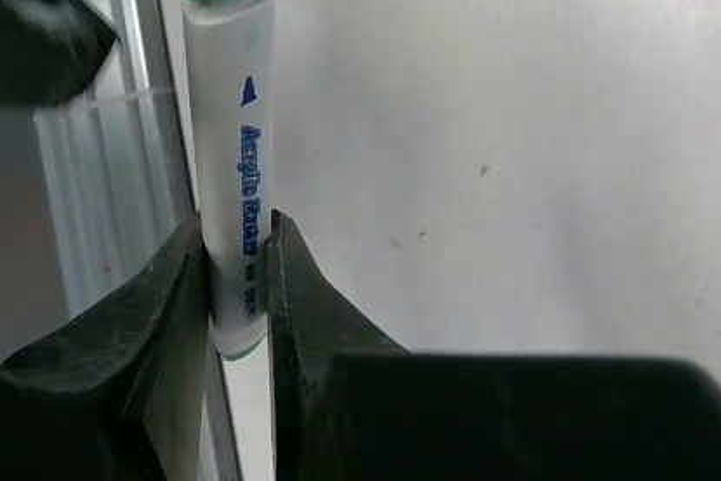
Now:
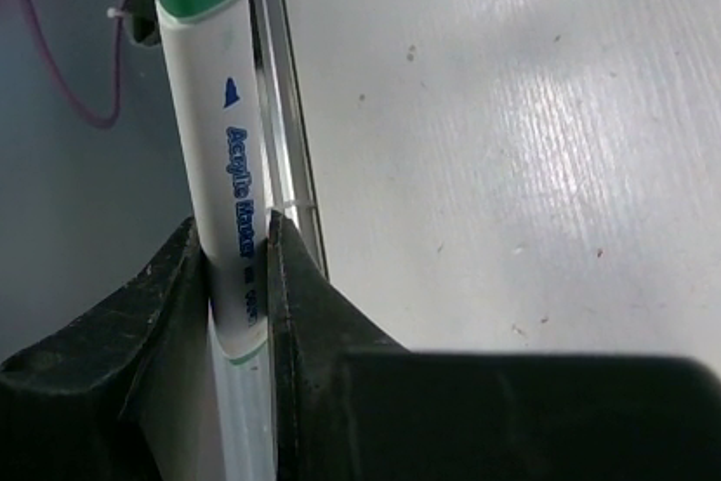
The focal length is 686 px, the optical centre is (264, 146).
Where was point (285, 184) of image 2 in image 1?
[138, 69]
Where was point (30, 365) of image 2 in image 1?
on the gripper
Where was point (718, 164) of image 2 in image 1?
[614, 88]
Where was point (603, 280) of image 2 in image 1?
[485, 197]
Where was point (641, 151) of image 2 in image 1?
[539, 67]
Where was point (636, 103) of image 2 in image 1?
[540, 14]
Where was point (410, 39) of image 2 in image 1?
out of view
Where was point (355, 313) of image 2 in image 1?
on the gripper
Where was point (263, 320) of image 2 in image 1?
on the gripper
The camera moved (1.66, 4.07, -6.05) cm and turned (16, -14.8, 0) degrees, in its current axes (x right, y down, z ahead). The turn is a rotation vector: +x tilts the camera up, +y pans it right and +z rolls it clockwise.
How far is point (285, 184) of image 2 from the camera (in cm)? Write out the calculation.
Same point in image 1: (138, 69)
Lens distortion: small
Without the rotation = (138, 69) rotated by (-16, 14.8, 0) degrees = (318, 263)
Parallax in y = 263 - 184 = 79 px
Pixels from centre = 263 - 146 = 117 px
Depth = (focal length · move down - pixels from centre · move ahead) / parallax = (686 · 4.07 - 117 · (-6.05)) / 79 = (2792.02 - (-707.85)) / 79 = 3499.87 / 79 = 44.3 cm
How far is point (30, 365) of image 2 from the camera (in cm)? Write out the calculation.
Same point in image 1: it moves with the camera, so can't triangulate
Depth ≈ 7.1 cm
